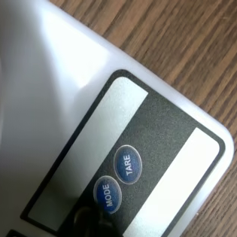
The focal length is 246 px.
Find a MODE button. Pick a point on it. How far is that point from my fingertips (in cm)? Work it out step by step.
Where the fingertips would meet: pixel (96, 222), depth: about 9.5 cm
MODE button: pixel (109, 196), depth: about 9.7 cm
Ahead = object depth - fingertip depth = 9.7 - 9.5 = 0.2 cm
Right of the fingertips: about 0.5 cm
Down from the fingertips: about -1.0 cm
Total distance = sqrt(ahead^2 + right^2 + down^2) = sqrt(0.2^2 + 0.5^2 + (-1.0)^2) = 1.1 cm
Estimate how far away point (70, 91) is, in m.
0.090
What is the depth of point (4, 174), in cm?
9.1
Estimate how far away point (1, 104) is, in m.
0.089
